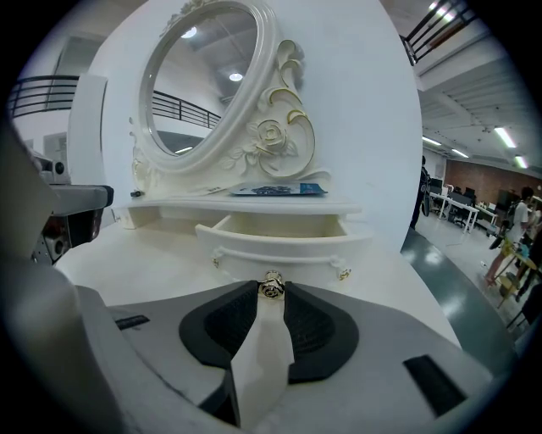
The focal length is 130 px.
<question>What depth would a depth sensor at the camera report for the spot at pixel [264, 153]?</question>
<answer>approximately 235 mm</answer>
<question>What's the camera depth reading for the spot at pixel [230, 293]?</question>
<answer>approximately 79 mm</answer>
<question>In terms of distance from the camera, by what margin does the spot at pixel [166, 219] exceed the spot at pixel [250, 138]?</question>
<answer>approximately 110 mm</answer>
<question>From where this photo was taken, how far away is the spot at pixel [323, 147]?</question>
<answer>approximately 221 mm</answer>
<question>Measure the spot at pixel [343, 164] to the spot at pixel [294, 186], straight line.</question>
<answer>approximately 121 mm</answer>
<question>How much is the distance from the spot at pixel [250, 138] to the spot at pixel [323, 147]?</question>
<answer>approximately 149 mm</answer>
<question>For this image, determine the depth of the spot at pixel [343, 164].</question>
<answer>approximately 230 mm</answer>
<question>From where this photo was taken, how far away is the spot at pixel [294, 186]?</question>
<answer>approximately 216 mm</answer>
